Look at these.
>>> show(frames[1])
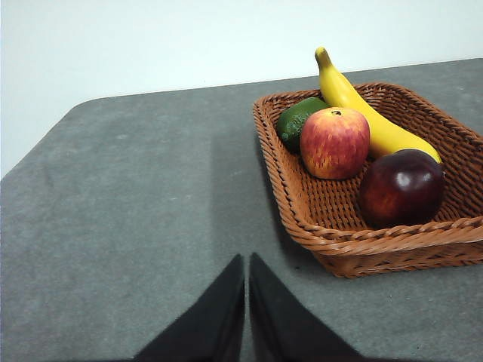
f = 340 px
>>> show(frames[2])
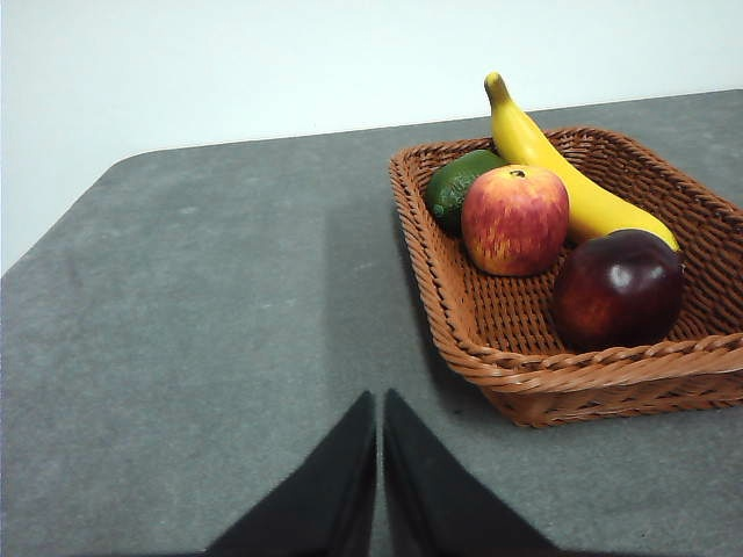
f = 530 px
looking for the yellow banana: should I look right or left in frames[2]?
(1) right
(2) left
(1) right

